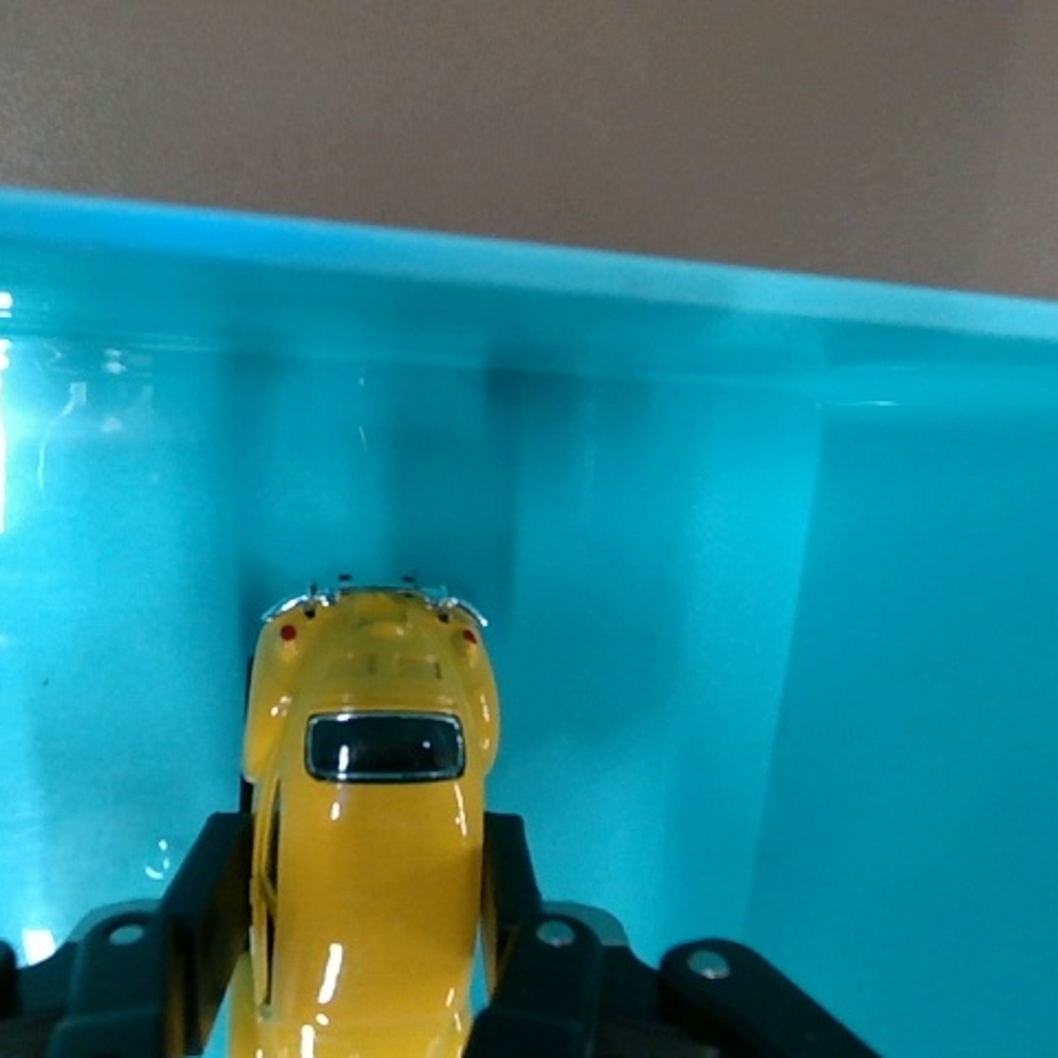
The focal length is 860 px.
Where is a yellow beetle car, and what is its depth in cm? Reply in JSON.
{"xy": [373, 699], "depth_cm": 14.8}
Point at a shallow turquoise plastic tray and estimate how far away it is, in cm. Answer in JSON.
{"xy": [774, 527], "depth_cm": 20.4}
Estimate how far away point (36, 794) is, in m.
0.178
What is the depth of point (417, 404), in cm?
17.7
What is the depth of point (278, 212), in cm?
15.8
